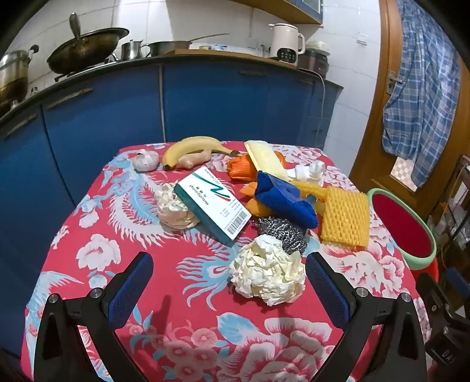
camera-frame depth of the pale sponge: 28.8 cm
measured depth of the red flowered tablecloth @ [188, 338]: 12.6 cm
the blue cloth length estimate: 8.5 cm
